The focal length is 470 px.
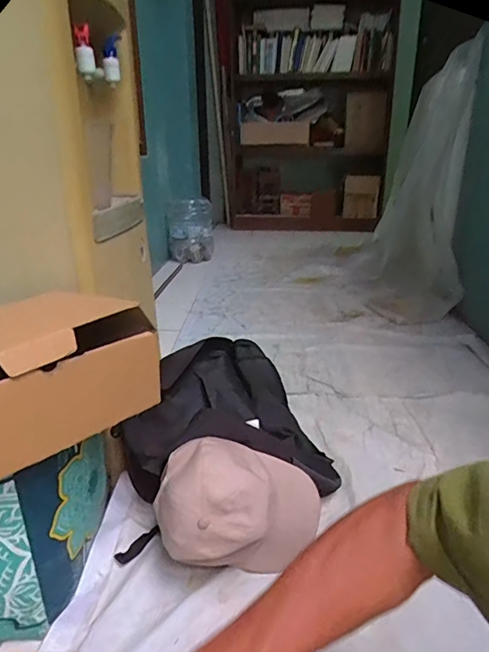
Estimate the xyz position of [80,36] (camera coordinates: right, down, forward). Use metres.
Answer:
(-0.244, -0.432, 0.696)

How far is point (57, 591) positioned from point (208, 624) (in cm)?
20.9

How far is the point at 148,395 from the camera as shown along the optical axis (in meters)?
0.577

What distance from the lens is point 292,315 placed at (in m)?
1.731

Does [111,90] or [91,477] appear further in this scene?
[111,90]

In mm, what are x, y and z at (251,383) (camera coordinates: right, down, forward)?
(15, 114, 919)

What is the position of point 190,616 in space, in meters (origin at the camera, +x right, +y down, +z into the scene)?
(-0.075, 0.403, 0.649)

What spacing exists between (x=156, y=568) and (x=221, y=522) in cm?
17.5

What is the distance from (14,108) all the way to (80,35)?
165 millimetres

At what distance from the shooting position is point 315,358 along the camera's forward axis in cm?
138.7

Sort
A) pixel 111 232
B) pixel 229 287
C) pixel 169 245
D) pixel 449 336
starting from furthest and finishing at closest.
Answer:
pixel 169 245, pixel 229 287, pixel 449 336, pixel 111 232

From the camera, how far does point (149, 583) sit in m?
0.699

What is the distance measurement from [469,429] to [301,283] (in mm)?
1180

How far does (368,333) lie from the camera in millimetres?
1603

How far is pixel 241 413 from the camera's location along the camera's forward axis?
32.39 inches

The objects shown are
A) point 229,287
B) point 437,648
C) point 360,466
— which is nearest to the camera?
point 437,648

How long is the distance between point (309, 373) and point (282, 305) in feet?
1.955

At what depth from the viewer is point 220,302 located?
1.903m

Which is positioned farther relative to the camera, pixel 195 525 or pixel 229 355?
pixel 229 355

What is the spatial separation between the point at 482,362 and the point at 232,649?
1.223 metres

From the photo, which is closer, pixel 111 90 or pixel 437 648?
pixel 437 648

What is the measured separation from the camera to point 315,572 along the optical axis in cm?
33.8

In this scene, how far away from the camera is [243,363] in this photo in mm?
982
